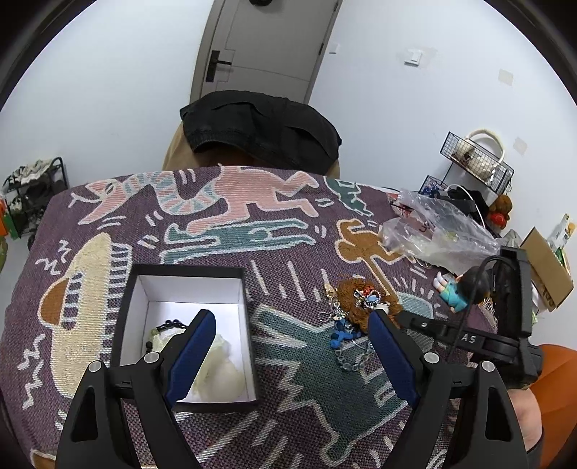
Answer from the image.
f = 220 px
I'd like the distance from the camera to the spot at pixel (306, 108).
A: 0.589 m
B: 0.935 m
A
The spot at pixel (179, 173) or the spot at pixel (340, 400), which one's closer?
A: the spot at pixel (179, 173)
B: the spot at pixel (340, 400)
B
The spot at pixel (234, 283) is how far from the camera?
A: 0.194 m
B: 0.085 m
C: 0.128 m
A
Looking at this photo, what's the depth of the spot at pixel (211, 167)?
A: 0.220 m
B: 0.360 m
B
nearer the camera? the spot at pixel (145, 101) or the spot at pixel (364, 390)
A: the spot at pixel (364, 390)
B: the spot at pixel (145, 101)
A
How far is the spot at pixel (145, 101) away from the spot at pixel (234, 283)?
A: 0.863 m
B: 1.531 m
B
